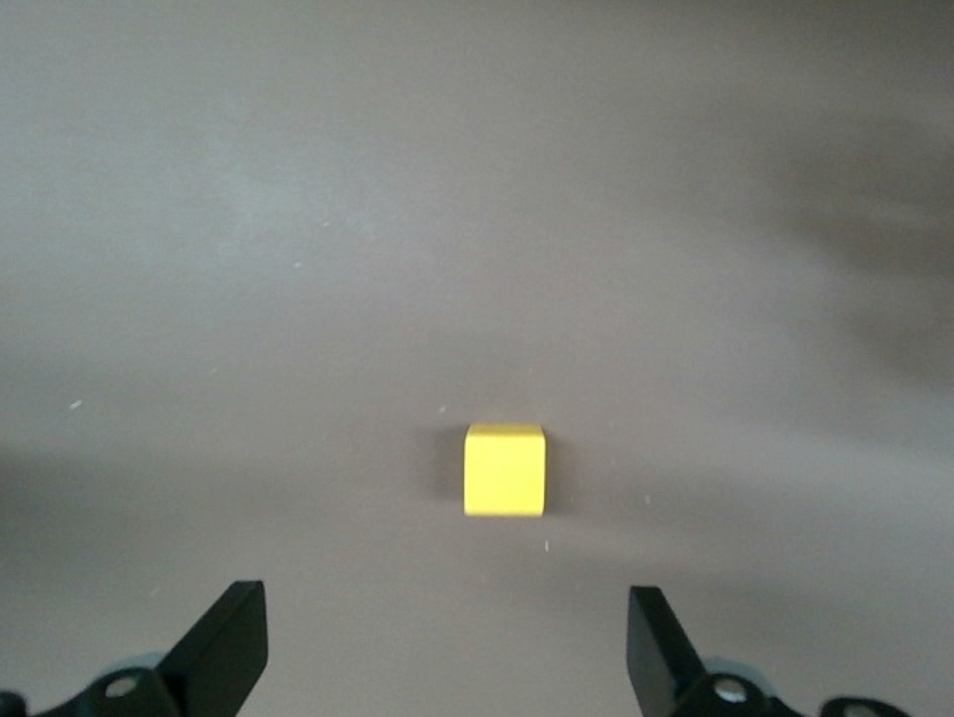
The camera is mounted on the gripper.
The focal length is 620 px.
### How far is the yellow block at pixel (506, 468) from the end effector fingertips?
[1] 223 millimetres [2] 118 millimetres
[1] 223 millimetres

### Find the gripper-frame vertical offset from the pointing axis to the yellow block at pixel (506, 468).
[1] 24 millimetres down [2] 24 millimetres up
[1] 24 millimetres down

